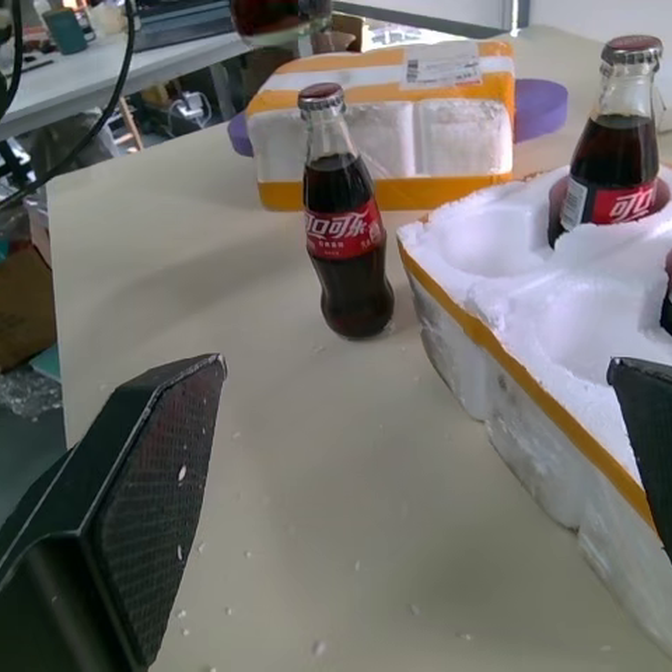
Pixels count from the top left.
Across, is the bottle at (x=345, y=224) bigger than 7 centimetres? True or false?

false

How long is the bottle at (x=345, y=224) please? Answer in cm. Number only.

17.2

